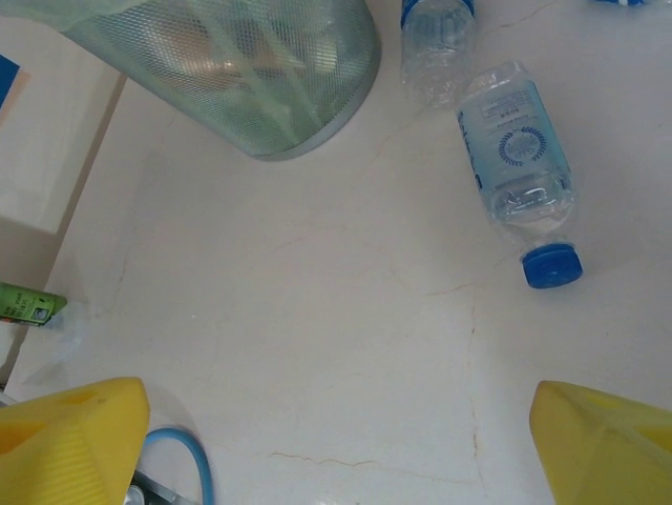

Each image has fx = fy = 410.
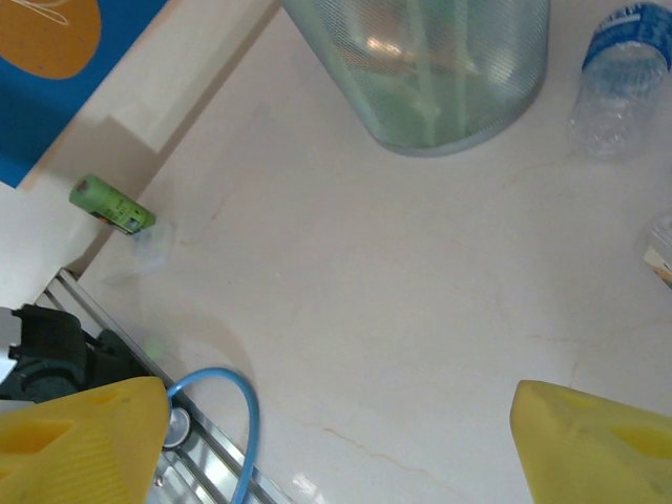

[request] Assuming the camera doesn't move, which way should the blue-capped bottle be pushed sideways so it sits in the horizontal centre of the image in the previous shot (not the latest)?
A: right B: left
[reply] B
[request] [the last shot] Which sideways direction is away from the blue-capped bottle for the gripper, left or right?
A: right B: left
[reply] B
